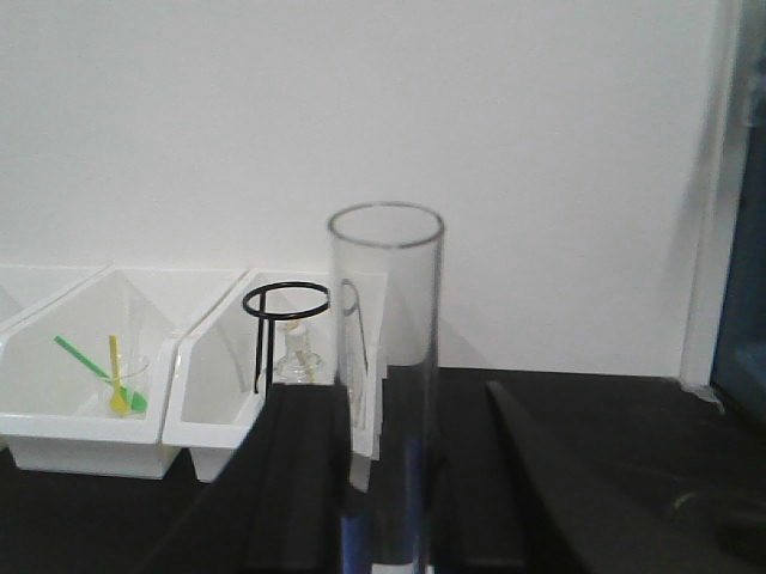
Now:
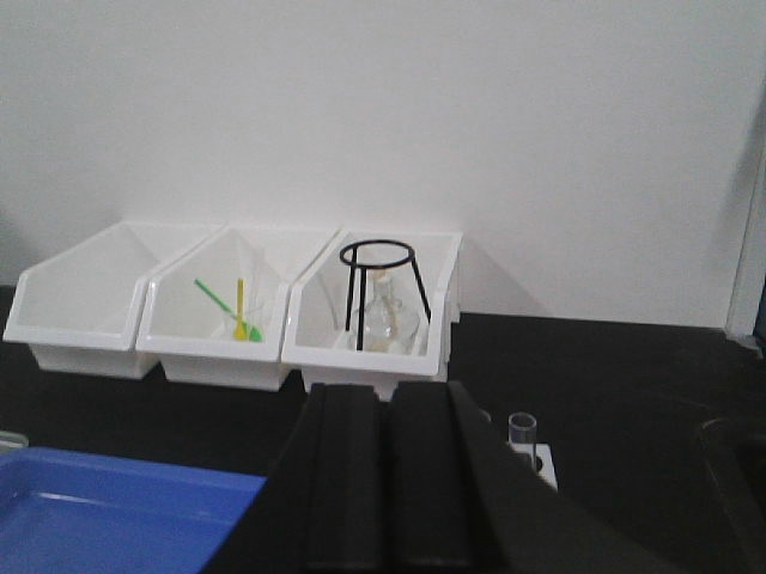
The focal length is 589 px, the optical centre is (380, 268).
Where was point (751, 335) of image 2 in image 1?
[707, 385]
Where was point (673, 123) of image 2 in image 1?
[617, 151]
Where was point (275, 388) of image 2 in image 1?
[158, 474]
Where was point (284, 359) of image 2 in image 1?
[165, 440]
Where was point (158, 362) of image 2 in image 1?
[5, 447]
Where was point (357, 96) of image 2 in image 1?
[265, 116]
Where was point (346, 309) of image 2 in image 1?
[254, 367]
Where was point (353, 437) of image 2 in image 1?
on the gripper
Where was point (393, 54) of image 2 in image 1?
[306, 68]
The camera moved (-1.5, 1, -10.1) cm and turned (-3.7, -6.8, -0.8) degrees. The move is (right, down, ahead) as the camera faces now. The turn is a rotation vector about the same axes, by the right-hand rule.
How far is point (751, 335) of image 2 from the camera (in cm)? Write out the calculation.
Match in image 1: (707, 385)
Lens distortion: small
Corrected for the turn = (707, 385) rotated by (3.7, 6.8, 0.8) degrees = (799, 359)
Shift in x = 799 - 751 = 48 px
Pixels from centre = 799 - 380 = 419 px
Depth = (focal length * move right - pixels from centre * move ahead) / shift = (589 * (-1.5) - 419 * (-10.1)) / 48 = (-883.5 - (-4231.9)) / 48 = 3348.4 / 48 = 69.8 cm
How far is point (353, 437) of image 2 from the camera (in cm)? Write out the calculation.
Match in image 1: it moves with the camera, so can't triangulate
Estimated depth ~ 9.4 cm
